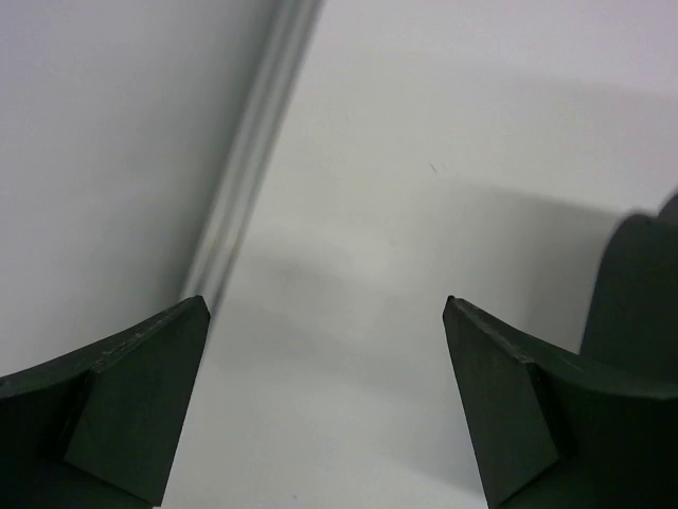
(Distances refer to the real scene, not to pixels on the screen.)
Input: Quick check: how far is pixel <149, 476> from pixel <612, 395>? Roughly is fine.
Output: 107 millimetres
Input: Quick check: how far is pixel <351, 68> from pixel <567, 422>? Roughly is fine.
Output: 326 millimetres
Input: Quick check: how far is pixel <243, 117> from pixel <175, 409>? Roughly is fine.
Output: 300 millimetres
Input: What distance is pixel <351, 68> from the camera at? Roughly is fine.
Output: 339 millimetres
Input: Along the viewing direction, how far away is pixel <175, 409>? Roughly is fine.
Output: 122 millimetres
